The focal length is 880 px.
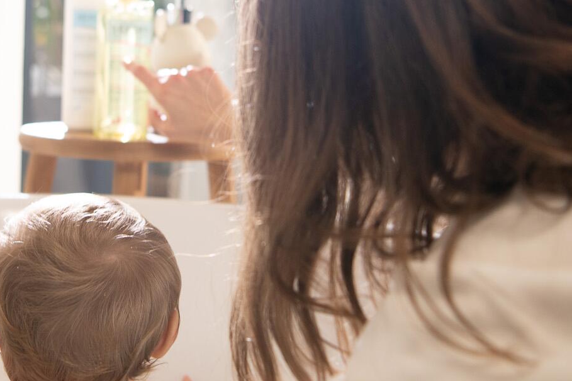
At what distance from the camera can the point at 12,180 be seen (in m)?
1.59

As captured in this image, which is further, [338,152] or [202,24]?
[202,24]

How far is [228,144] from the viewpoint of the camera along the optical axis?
3.49ft

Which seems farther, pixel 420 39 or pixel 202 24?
pixel 202 24

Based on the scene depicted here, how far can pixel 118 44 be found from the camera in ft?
4.40

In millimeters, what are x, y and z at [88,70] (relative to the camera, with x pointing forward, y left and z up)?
(1381, 317, 192)

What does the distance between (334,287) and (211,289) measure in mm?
418

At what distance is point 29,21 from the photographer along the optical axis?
77.8 inches

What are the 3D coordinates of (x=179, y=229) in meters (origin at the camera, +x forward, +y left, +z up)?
(1.08, 0.13, -0.05)

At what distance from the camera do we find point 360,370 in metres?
0.49

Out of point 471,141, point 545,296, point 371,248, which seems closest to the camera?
point 545,296

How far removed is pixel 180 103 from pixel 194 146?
0.24ft

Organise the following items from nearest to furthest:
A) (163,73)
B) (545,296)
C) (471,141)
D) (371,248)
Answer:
(545,296) < (471,141) < (371,248) < (163,73)

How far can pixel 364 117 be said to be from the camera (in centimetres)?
58

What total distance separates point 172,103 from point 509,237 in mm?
883

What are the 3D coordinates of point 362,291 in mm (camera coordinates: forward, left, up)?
(986, -80, -107)

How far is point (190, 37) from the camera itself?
4.58 ft

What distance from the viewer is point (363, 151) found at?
0.59m

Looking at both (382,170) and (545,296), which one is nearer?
(545,296)

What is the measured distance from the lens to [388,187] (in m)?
0.57

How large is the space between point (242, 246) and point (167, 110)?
24.8 inches

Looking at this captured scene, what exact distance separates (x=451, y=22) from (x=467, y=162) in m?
0.08

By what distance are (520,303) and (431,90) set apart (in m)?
0.15
